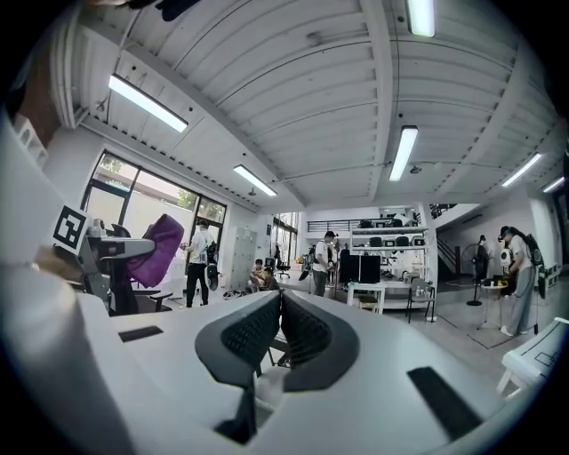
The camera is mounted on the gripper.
Q: Does this frame include the purple cloth? Reply YES or NO.
A: YES
Q: From the camera, how far is the spot at (342, 123)? Give it in metres. Roughly is fine. Number only.
A: 1.5
Q: How far into the scene is the spot at (166, 200), counting from the camera? Give it in metres. Roughly is fine. Number only.
A: 2.7
